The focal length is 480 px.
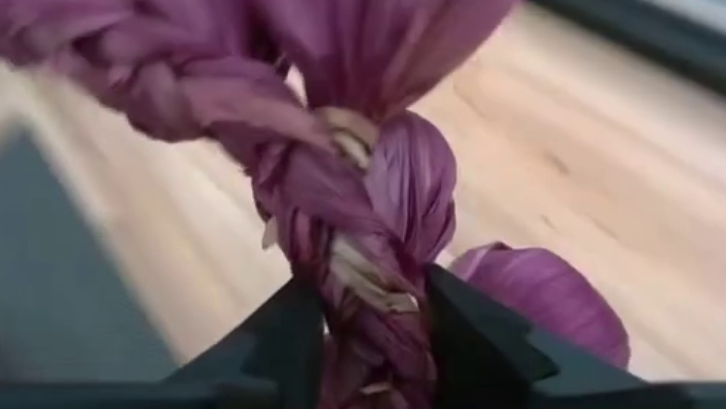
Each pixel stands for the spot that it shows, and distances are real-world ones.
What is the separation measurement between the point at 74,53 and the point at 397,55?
6.3 cm

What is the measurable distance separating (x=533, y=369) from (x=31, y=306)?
32.6cm

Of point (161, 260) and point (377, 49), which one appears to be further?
point (161, 260)

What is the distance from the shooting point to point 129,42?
3.50 inches

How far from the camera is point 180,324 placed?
0.257 metres

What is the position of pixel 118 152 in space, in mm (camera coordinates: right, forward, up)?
(-165, 311, 35)

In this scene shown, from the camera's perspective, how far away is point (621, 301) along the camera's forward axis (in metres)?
0.206

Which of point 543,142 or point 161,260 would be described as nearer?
point 543,142

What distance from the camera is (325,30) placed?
0.091 m

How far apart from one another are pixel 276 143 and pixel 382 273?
3.2cm

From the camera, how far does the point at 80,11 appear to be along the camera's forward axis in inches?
3.48

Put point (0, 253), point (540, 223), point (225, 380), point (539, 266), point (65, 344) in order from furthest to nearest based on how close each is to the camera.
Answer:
point (0, 253) → point (65, 344) → point (540, 223) → point (539, 266) → point (225, 380)

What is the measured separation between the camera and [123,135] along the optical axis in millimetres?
315

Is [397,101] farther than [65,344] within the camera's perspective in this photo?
No

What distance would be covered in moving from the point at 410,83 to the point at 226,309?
0.194m

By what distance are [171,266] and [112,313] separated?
45 millimetres

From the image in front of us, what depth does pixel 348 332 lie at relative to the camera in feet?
0.305

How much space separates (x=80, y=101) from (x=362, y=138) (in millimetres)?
328

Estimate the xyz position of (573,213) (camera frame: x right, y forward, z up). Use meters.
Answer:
(0.094, 0.223, -0.004)

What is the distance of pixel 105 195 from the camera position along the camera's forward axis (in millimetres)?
302

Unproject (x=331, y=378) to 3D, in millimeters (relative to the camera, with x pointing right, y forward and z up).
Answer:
(-6, 95, -34)

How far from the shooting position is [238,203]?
0.895 feet

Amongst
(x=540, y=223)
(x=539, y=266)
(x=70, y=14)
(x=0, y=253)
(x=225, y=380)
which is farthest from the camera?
(x=0, y=253)
